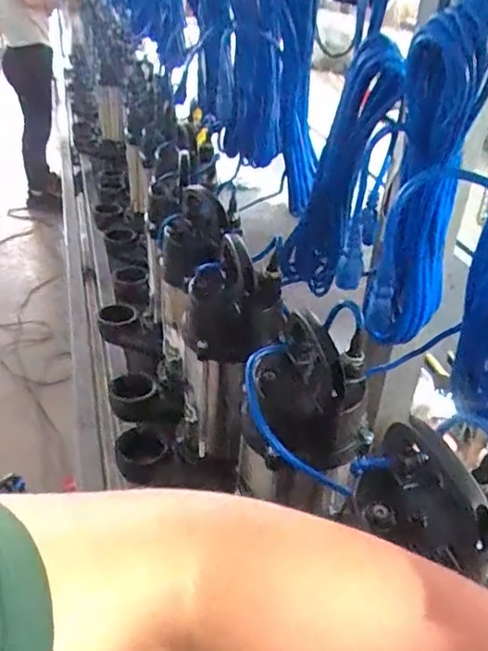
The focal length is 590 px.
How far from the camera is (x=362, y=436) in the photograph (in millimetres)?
565

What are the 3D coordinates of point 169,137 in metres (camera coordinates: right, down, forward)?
(-0.140, -0.355, 1.140)

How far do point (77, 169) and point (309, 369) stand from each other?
2149mm

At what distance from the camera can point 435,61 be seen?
48.9 centimetres

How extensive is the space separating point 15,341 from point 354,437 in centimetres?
230.0

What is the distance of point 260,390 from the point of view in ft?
1.888

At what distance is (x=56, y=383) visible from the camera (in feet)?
7.662

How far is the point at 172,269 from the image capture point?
2.912 ft

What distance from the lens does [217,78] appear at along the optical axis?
3.451ft

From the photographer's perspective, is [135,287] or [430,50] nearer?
[430,50]

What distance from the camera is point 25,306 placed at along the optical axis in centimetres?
270.4

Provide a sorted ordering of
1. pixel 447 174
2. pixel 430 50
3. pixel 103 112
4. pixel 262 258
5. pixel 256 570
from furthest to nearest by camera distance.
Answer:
pixel 103 112 > pixel 262 258 > pixel 447 174 > pixel 430 50 > pixel 256 570

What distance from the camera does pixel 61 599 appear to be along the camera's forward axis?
227 mm

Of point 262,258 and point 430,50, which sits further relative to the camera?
point 262,258

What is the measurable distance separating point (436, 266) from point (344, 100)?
0.221 metres

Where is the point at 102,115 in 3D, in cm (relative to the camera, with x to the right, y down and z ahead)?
(-51.4, -76.3, 220.0)

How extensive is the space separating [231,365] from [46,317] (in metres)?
2.107

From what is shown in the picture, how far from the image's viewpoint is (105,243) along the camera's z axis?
4.693ft

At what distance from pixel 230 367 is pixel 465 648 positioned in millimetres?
490

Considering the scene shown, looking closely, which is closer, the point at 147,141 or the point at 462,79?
the point at 462,79

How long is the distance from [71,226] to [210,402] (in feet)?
6.054

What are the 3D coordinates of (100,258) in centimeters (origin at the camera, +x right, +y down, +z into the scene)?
(-37.8, -17.5, 157.9)

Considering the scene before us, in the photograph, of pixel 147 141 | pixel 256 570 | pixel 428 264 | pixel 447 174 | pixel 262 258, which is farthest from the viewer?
pixel 147 141
